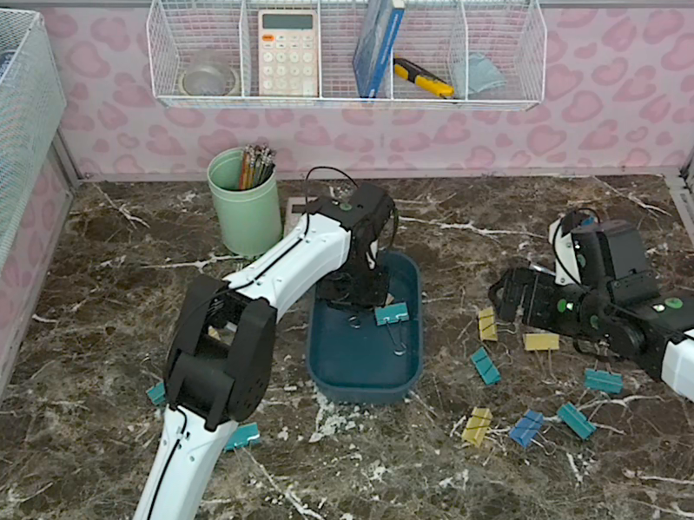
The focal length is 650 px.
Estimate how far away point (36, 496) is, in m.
0.865
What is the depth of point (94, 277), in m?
1.092
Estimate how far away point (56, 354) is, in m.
1.002
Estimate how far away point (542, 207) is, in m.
1.184
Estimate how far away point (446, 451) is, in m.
0.893
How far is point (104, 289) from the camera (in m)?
1.077
